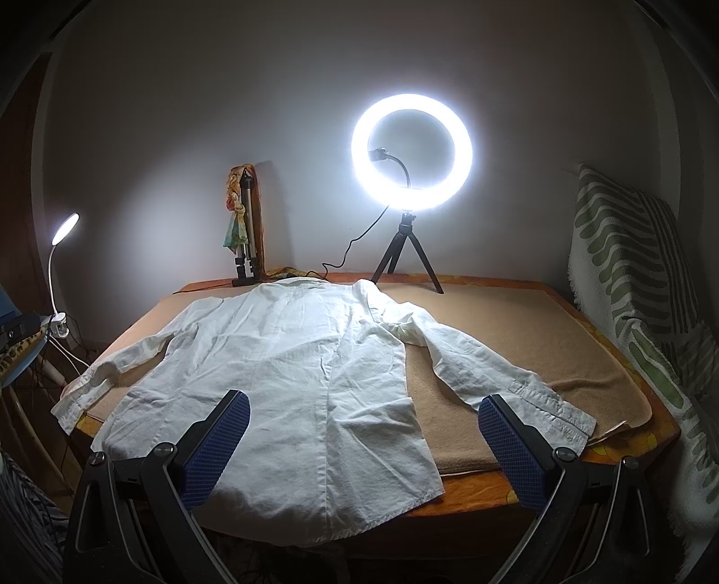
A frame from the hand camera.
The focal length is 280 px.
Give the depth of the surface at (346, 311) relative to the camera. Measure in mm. Approx. 550 millimetres.
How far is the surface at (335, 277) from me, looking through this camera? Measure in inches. Approx. 29.3 inches.
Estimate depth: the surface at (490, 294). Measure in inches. Approx. 25.2 inches.
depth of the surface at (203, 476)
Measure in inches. Approx. 2.6 inches.
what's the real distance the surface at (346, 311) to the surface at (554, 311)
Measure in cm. Approx. 49.9 centimetres.
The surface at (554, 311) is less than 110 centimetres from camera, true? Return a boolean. True
